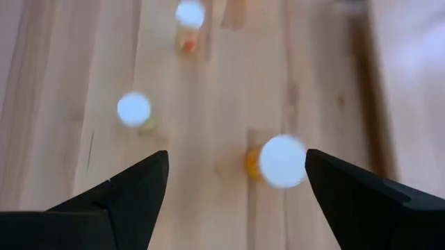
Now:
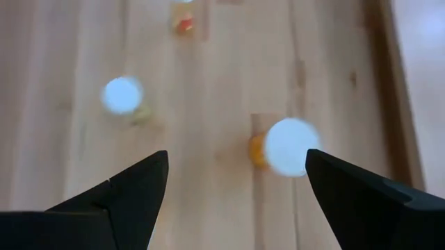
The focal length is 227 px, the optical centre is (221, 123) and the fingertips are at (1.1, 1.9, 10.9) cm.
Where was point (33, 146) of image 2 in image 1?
[43, 151]
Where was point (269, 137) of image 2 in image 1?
[264, 150]
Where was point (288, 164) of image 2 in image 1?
[281, 176]
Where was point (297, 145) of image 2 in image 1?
[288, 159]
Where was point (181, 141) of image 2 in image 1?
[183, 152]
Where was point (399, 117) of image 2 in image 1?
[381, 136]
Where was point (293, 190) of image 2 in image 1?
[283, 201]
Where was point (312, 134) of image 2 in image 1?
[302, 151]
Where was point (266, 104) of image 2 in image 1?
[261, 121]
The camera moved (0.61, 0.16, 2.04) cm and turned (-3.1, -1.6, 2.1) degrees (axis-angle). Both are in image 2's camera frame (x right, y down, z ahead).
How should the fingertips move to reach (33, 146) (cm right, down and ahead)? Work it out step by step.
Same point in image 1: (43, 151)
Lens distortion: small
Corrected for the turn = (43, 151) rotated by (3.1, 1.6, -2.1) degrees = (55, 144)
Parallax in x = 55 - 33 = 22 px
Pixels from centre = 55 - 221 = -166 px
Depth = (focal length × move right - pixels from centre × move ahead) / parallax = (227 × 0.61 - (-166) × 2.04) / 22 = (138.47 - (-338.64)) / 22 = 477.11 / 22 = 21.7 cm
Right of the camera ≈ -18.3 cm
Down from the camera ≈ 2.2 cm
Offset = (right, down, depth) - fingertips = (-18.3, 2.2, 21.7) - (1.1, 1.9, 10.9) = (-19.4, 0.3, 10.8) cm
Would the fingertips close on that exact spot? no
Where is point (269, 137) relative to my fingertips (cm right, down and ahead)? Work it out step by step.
Same point in image 1: (264, 150)
Lens distortion: small
Corrected for the turn = (264, 150) rotated by (3.1, 1.6, -2.1) degrees = (271, 136)
Parallax in x = 271 - 269 = 2 px, too small to triangulate
Depth ≈ 17.1 cm
Right of the camera = (x - centre x) × depth / focal length = (269 - 221) × 17.1 / 227 = 3.6 cm
Down from the camera = (y - centre y) × depth / focal length = (137 - 123) × 17.1 / 227 = 1.1 cm
Offset = (right, down, depth) - fingertips = (3.6, 1.1, 17.1) - (1.1, 1.9, 10.9) = (2.5, -0.8, 6.2) cm
Would the fingertips close on that exact spot? no
